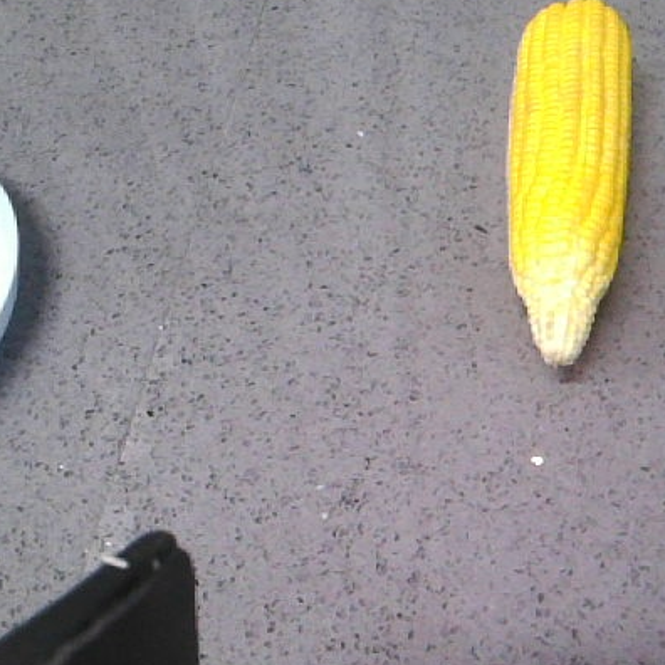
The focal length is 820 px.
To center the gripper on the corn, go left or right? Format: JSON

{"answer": "right"}

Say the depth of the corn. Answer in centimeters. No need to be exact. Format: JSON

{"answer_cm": 31}

